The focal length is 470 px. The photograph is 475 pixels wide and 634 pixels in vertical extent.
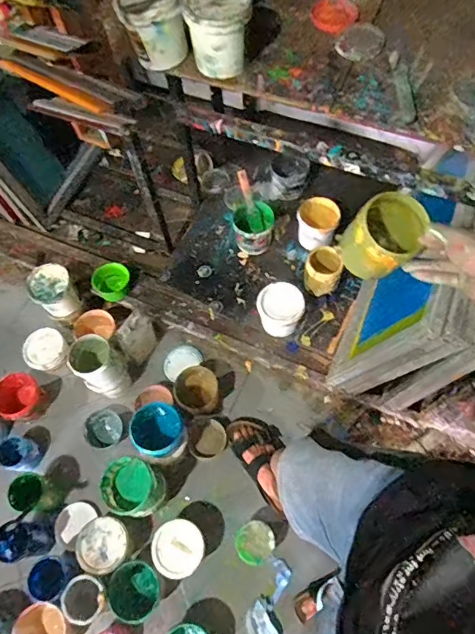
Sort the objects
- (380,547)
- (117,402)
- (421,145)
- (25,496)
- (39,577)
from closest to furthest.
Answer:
(380,547) < (421,145) < (39,577) < (25,496) < (117,402)

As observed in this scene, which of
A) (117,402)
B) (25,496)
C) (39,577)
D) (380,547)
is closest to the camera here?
(380,547)

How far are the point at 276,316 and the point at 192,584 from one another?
0.737m

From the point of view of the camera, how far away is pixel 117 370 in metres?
1.426

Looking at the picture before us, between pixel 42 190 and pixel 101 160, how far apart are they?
25.4 cm

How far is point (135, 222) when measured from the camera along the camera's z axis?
169.8 centimetres

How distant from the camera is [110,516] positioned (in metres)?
1.206

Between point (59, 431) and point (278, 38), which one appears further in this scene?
point (59, 431)

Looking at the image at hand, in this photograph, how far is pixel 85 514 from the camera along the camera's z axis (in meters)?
1.358

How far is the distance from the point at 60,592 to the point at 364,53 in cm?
132.8

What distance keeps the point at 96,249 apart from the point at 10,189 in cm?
33.2

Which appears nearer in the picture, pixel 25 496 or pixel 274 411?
pixel 25 496

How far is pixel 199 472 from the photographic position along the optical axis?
133.8cm

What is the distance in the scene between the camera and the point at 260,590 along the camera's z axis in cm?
121.8

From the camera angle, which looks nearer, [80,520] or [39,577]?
[39,577]

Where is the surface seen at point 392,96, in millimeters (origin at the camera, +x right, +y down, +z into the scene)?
(278, -395, 836)

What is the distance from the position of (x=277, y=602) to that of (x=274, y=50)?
127.0 centimetres

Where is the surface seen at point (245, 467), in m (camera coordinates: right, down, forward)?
(0.023, 0.419, 1.327)

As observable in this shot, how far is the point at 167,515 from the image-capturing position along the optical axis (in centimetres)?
129.5

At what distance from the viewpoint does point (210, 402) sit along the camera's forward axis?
1383mm

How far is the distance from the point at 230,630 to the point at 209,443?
17.56 inches

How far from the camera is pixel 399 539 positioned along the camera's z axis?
1.400 feet

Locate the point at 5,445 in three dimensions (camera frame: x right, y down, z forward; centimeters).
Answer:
(-65.0, 35.8, 132.7)
